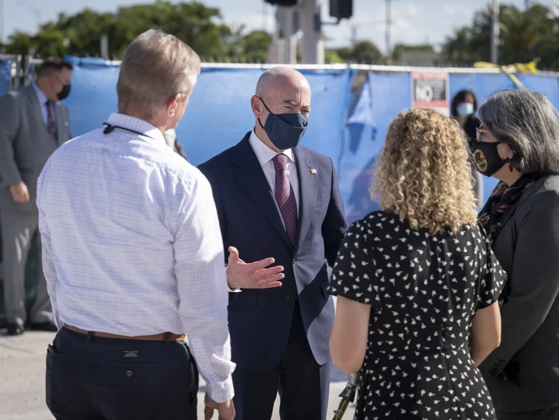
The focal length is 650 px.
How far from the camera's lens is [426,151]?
2.10m

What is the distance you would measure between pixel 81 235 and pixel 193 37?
56.6 metres

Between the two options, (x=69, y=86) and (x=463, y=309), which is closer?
(x=463, y=309)

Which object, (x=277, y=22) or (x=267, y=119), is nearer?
(x=267, y=119)

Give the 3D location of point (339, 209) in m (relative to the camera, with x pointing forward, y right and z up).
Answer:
(3.07, 0.28, 0.00)

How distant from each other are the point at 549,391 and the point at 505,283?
18.0 inches

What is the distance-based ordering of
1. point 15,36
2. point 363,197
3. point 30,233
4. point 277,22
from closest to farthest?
point 30,233 → point 363,197 → point 277,22 → point 15,36

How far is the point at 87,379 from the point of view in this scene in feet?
6.61

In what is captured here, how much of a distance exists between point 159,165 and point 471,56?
5933cm

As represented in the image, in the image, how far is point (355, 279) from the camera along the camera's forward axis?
2044mm

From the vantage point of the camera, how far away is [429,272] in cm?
208

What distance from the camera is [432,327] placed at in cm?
209

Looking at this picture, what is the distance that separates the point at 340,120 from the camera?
7228 millimetres

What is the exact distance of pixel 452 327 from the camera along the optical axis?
212 cm

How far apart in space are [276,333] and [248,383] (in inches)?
9.5

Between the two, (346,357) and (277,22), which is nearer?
(346,357)

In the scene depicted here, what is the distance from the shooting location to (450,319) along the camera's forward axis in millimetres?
2111

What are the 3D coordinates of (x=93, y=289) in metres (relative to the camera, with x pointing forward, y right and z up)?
(2.05, -0.58, -0.25)

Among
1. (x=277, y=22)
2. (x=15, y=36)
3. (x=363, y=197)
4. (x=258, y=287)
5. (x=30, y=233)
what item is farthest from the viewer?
(x=15, y=36)

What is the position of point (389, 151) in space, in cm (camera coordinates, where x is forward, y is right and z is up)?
(216, 36, 19)

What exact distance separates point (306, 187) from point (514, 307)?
3.28 feet

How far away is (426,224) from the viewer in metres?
2.06

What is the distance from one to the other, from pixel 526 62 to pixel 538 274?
49833mm
